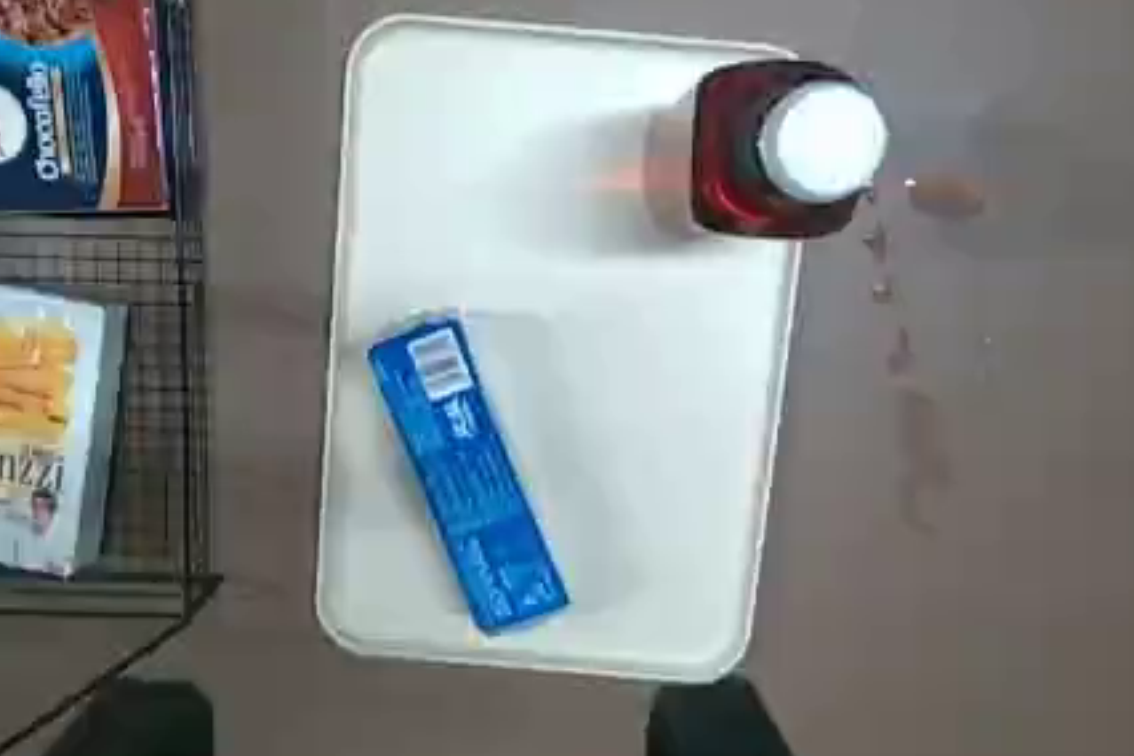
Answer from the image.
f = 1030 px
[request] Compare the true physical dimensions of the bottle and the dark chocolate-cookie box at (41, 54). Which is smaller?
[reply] The bottle.
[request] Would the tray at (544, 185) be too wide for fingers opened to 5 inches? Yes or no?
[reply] Yes.
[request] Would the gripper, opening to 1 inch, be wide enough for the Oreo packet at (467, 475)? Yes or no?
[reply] No.
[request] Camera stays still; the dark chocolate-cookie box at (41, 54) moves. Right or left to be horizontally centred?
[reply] Right.
